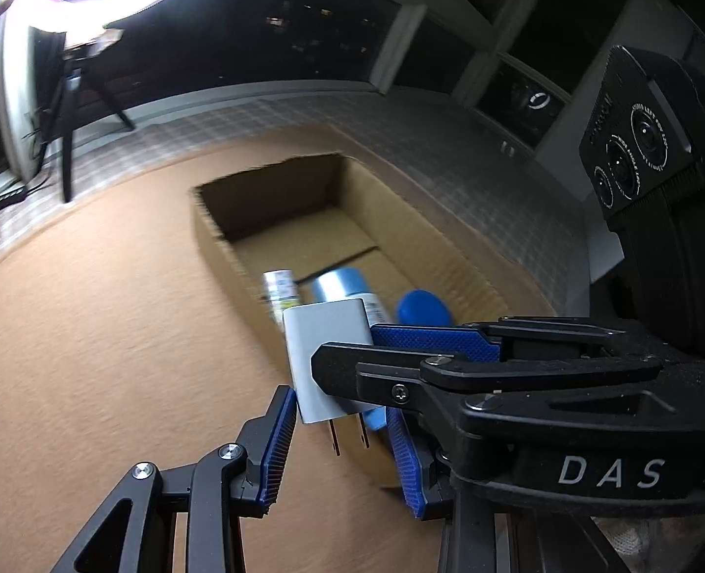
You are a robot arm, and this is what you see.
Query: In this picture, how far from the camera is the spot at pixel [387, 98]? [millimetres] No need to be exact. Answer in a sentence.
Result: The estimated depth of the spot at pixel [387, 98] from the camera is 757mm.
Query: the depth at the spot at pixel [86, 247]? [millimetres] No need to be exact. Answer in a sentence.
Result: The estimated depth of the spot at pixel [86, 247] from the camera is 205mm.
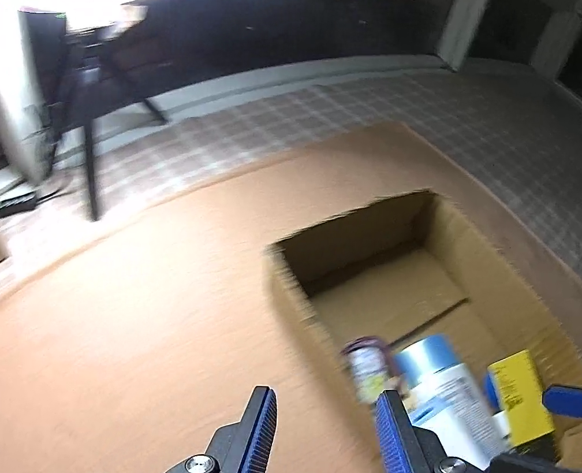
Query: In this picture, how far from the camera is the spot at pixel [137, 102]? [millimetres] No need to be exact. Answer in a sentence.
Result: The estimated depth of the spot at pixel [137, 102] from the camera is 424mm.
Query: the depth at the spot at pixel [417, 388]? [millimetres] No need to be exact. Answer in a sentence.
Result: The estimated depth of the spot at pixel [417, 388] from the camera is 220mm.
